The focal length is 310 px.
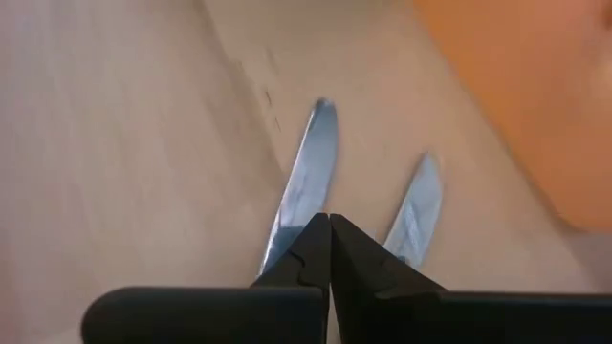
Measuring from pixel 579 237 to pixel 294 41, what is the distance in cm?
17.2

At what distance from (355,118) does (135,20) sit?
131 mm

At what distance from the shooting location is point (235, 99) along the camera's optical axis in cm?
15.8

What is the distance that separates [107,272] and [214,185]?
60mm

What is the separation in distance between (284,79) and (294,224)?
7.5 cm

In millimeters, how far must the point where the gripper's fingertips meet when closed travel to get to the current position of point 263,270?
47

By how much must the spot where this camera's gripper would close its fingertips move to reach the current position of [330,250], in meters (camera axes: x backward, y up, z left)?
(0.030, -0.001, 0.004)

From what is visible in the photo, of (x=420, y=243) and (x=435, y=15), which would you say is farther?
(x=435, y=15)

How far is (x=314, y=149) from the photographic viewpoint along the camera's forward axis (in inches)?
6.05

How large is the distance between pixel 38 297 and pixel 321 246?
5.38 inches

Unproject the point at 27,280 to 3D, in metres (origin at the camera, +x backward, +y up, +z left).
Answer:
(-0.135, -0.047, 0.121)

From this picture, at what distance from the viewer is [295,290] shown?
1.47 inches

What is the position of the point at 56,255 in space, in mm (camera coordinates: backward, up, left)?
(-138, -37, 111)

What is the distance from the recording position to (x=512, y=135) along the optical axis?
157 millimetres

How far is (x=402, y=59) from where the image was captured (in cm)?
16.7

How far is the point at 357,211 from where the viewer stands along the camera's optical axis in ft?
0.484

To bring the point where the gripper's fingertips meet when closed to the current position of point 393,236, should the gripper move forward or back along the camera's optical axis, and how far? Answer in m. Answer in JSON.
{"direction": "forward", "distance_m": 0.036}

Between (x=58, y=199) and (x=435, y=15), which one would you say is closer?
(x=58, y=199)

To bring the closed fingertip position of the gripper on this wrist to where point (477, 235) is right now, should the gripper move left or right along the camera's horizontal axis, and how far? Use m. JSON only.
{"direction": "right", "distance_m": 0.073}

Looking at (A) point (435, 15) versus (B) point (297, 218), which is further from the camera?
(A) point (435, 15)

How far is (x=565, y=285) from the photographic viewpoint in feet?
0.466

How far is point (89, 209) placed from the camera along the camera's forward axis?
143 mm

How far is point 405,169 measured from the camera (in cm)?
15.3

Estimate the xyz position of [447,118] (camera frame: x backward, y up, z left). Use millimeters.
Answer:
(-160, 29, -75)

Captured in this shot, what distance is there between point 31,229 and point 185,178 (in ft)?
0.236
